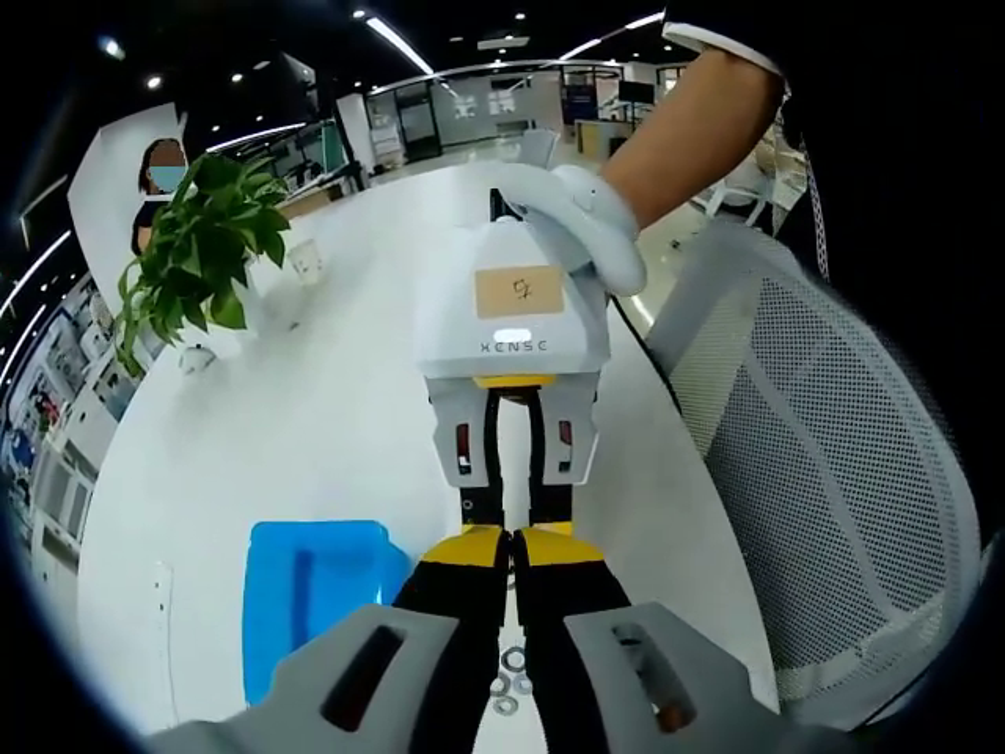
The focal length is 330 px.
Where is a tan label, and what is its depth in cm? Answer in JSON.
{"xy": [511, 291], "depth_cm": 9.3}
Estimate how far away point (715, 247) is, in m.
0.238
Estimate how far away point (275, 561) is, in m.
0.180
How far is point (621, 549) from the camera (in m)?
0.199
